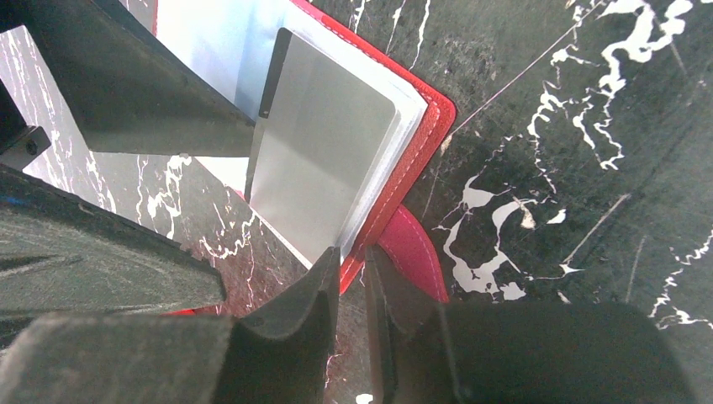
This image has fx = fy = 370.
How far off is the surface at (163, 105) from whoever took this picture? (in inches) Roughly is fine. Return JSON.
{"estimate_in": 6}
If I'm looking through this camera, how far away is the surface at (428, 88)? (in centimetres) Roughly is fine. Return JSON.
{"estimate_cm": 11}
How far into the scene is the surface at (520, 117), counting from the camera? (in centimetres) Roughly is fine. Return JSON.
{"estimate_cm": 10}
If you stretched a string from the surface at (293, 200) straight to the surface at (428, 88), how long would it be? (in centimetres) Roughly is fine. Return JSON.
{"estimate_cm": 8}
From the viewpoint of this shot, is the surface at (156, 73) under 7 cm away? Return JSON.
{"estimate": false}
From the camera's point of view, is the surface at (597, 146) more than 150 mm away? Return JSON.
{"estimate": false}
